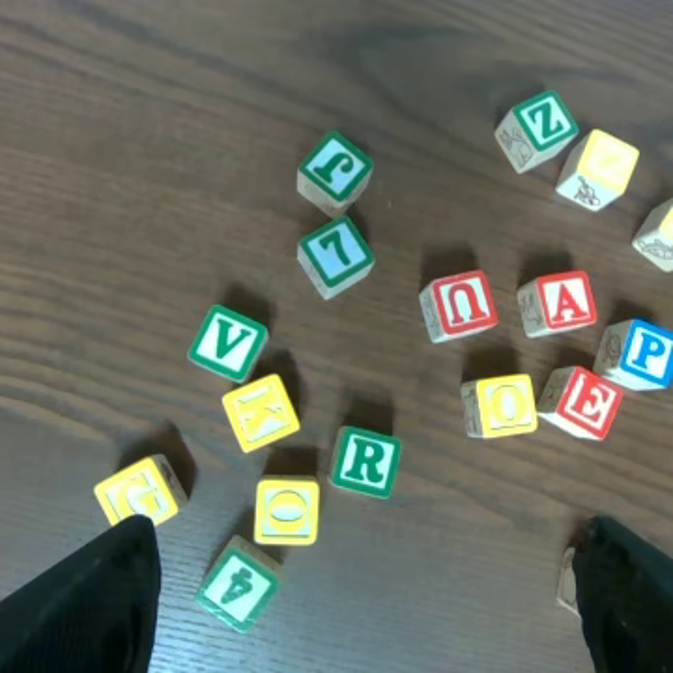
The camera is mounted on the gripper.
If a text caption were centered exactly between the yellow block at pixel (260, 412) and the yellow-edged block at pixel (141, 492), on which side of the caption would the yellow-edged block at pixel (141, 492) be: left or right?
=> left
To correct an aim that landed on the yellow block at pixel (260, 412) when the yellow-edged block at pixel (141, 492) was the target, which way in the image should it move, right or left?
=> left
